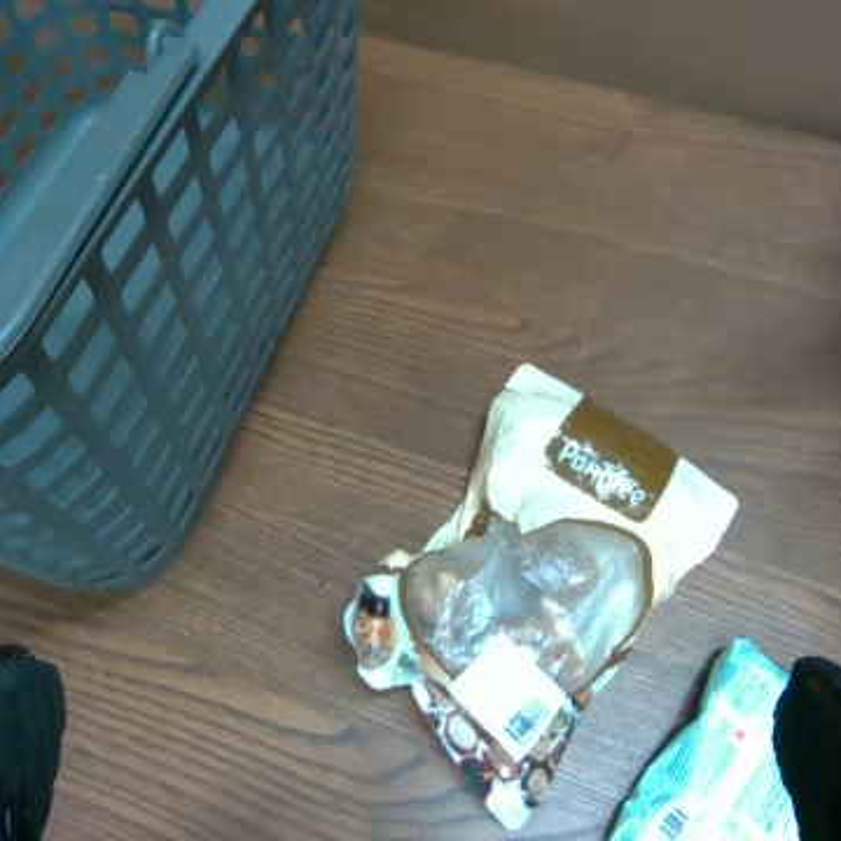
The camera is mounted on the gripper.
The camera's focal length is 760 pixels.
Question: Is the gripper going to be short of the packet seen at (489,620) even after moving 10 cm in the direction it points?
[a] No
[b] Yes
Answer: [b] Yes

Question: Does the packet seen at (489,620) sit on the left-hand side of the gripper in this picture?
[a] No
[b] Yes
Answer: [a] No

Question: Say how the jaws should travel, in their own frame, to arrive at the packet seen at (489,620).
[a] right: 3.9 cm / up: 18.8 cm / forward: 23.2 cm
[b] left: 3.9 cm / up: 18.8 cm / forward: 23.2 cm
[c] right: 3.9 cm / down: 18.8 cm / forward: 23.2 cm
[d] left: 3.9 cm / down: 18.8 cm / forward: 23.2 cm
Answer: [c] right: 3.9 cm / down: 18.8 cm / forward: 23.2 cm

